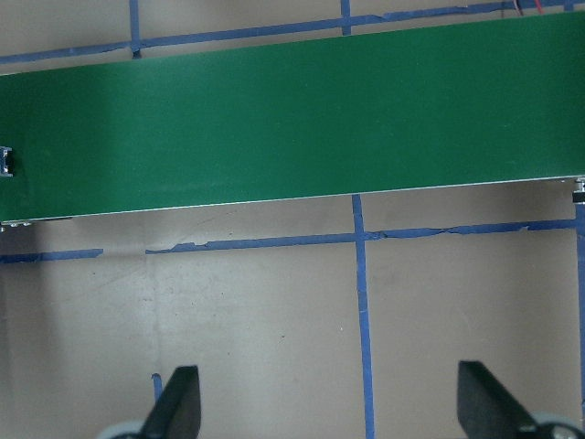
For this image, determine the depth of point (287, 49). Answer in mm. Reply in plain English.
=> In this image, the depth of point (287, 49) is roughly 408mm.
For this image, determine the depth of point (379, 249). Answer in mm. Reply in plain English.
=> In this image, the depth of point (379, 249) is roughly 476mm.
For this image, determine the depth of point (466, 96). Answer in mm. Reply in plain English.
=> In this image, the depth of point (466, 96) is roughly 394mm.
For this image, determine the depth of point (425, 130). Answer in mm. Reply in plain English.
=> In this image, the depth of point (425, 130) is roughly 397mm.
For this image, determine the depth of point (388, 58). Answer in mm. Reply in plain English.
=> In this image, the depth of point (388, 58) is roughly 398mm.
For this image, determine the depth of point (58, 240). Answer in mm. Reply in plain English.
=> In this image, the depth of point (58, 240) is roughly 506mm.
